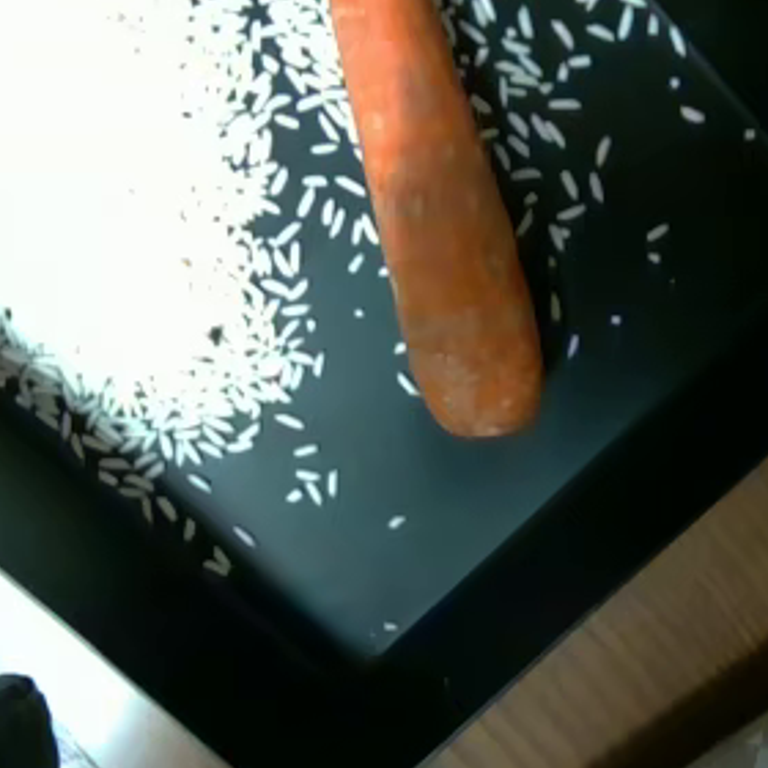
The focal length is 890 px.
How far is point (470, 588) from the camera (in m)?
0.216
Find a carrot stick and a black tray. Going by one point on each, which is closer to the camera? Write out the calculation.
Carrot stick: pixel (442, 223), depth ≈ 17.9 cm
Black tray: pixel (322, 717), depth ≈ 21.4 cm
Depths: 17.9 < 21.4
Answer: carrot stick
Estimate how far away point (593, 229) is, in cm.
20.3
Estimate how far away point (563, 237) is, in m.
0.203
